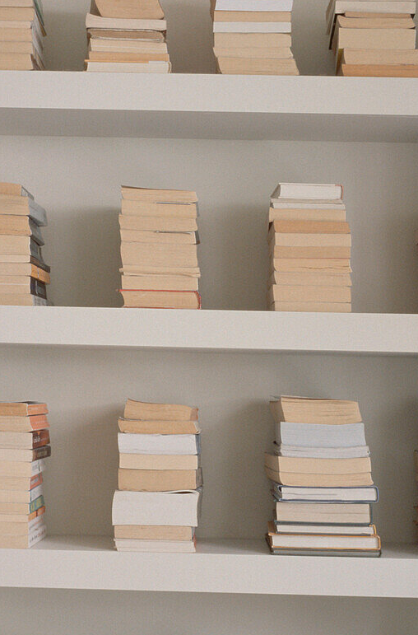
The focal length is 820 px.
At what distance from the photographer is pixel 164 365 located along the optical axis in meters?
1.88

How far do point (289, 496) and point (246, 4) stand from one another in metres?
1.01

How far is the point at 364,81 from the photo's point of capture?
1712 mm

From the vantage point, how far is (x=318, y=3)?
197 centimetres

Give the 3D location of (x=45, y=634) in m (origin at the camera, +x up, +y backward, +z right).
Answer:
(-0.71, -1.82, -0.37)

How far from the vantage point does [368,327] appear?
165cm

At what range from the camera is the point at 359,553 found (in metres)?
1.62

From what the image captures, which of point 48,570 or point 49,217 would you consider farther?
point 49,217

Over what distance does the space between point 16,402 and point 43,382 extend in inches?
7.4

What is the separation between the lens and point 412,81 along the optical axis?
5.61 ft

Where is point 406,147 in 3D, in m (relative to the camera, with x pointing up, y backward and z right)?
(0.40, -1.93, 0.46)

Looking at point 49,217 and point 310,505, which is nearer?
point 310,505

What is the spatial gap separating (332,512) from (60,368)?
70cm

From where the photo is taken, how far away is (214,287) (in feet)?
6.25

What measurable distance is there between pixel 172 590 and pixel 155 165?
954 millimetres

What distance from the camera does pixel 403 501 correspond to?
183 centimetres

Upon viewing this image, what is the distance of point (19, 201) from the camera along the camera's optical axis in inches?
66.8

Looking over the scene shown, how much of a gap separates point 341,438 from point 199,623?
56 cm

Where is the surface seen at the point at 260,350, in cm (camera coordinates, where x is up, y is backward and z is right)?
(-7, -171, 11)

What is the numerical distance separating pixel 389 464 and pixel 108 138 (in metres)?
0.99
